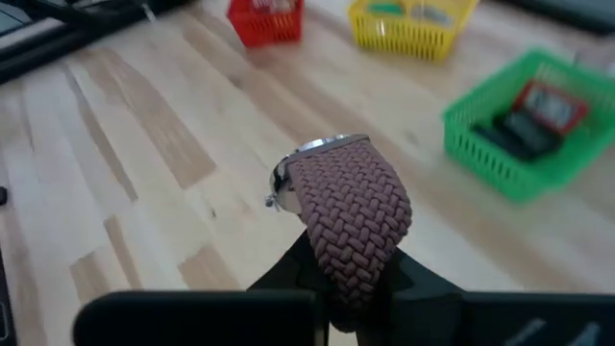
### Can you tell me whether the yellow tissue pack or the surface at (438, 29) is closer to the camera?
I can't find the yellow tissue pack in this picture.

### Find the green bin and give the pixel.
(538, 125)

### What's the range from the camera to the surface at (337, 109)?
around 0.384 m

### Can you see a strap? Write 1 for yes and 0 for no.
1

